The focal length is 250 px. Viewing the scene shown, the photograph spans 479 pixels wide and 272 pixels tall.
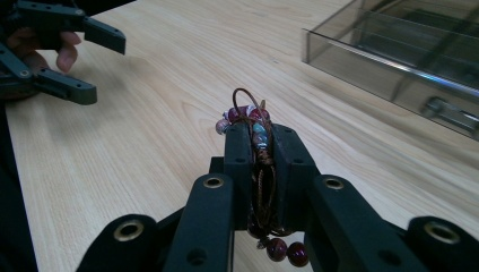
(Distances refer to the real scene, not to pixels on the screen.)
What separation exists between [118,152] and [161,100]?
0.067 m

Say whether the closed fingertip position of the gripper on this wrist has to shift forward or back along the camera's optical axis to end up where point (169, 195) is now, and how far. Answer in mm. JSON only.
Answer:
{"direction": "forward", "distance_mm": 53}

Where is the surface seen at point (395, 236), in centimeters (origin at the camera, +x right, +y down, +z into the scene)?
(3.3, 2.1, 5.2)

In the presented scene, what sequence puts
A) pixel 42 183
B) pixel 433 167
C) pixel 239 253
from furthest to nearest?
pixel 42 183, pixel 433 167, pixel 239 253

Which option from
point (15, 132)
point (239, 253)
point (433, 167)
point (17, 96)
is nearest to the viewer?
point (239, 253)

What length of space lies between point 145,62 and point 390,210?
279 mm

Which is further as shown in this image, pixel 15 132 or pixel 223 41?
pixel 223 41

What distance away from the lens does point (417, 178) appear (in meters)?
0.156

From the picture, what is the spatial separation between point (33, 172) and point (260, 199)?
0.648 feet

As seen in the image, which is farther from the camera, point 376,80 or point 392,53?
point 392,53

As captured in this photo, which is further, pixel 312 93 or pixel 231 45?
pixel 231 45

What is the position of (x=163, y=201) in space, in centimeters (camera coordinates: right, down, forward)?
(-5.0, 4.3, 16.3)

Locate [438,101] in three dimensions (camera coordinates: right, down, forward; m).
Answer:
(0.112, -0.019, 0.138)

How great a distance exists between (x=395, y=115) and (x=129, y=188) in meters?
0.210

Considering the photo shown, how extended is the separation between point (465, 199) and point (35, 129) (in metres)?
0.335

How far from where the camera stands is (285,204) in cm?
8.0

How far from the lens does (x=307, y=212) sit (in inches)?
3.05

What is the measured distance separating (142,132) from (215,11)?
25.1cm

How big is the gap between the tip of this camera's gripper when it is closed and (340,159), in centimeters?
8.6

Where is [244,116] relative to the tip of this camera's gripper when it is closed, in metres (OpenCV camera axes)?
(-0.006, -0.016, 0.010)

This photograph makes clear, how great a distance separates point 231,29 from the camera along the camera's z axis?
32.8 cm

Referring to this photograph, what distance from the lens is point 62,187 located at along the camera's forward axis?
17.9cm

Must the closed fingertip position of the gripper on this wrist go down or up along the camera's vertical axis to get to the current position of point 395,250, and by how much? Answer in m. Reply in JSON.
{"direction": "down", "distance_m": 0.016}

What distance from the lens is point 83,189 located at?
176 millimetres

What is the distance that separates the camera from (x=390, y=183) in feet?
0.508

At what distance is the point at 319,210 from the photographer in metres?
0.067

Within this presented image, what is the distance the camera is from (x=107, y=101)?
0.806 feet
